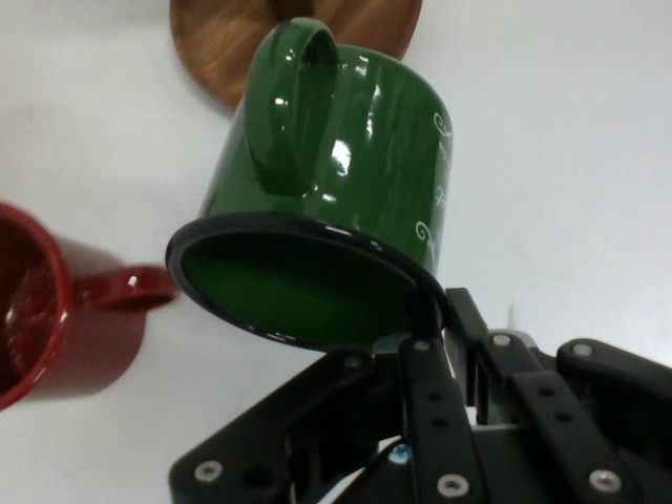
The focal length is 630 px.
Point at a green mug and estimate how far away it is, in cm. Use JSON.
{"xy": [360, 242], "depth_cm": 16.4}
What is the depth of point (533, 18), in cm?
36.0
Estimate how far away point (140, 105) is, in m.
0.380
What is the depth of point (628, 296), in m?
0.325
